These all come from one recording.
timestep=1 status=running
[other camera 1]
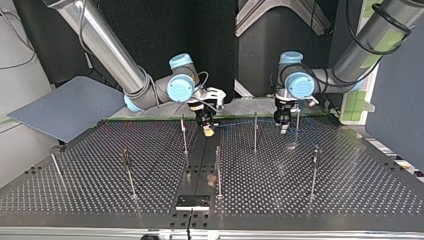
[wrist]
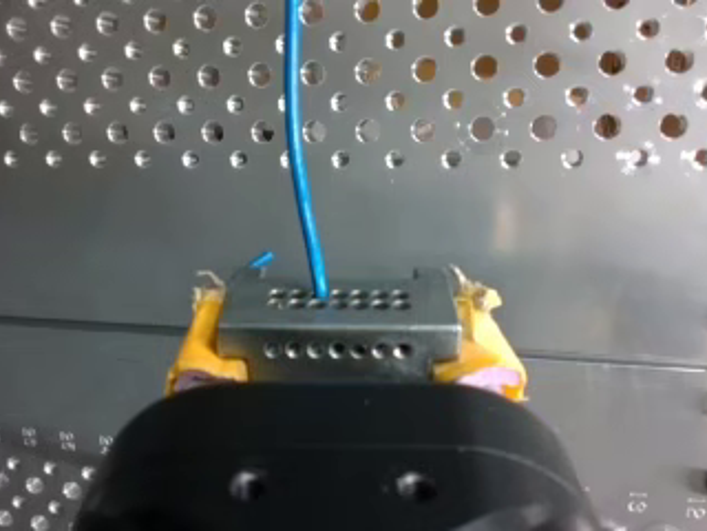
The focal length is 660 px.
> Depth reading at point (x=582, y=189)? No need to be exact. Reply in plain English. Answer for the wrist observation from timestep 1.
Somewhere near 23 centimetres.
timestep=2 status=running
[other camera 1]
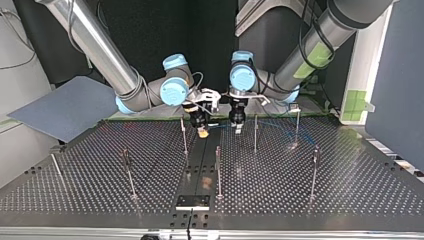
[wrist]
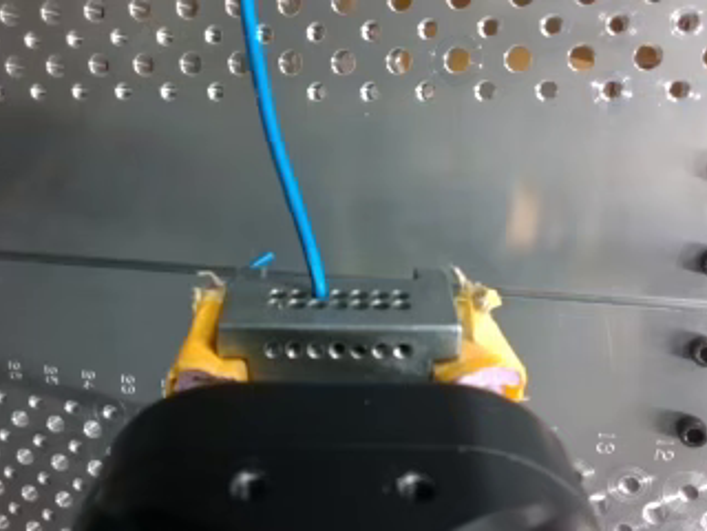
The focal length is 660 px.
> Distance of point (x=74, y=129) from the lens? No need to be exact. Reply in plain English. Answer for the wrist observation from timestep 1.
I'd say 26 centimetres.
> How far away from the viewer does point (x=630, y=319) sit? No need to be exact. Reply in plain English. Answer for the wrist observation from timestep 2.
23 centimetres, roughly.
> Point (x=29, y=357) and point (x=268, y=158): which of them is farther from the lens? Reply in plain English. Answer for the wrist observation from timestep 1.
It would be point (x=29, y=357).
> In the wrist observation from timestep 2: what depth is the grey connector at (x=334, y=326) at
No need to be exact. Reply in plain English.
I'd say 12 centimetres.
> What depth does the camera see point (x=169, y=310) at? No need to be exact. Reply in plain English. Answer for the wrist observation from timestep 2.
I'd say 28 centimetres.
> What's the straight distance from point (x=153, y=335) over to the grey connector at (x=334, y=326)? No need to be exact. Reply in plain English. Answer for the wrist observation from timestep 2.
Just about 19 centimetres.
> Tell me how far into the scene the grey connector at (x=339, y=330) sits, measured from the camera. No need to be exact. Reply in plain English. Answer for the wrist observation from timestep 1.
Approximately 12 centimetres.
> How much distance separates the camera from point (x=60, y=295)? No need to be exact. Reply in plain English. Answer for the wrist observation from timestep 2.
Around 29 centimetres.
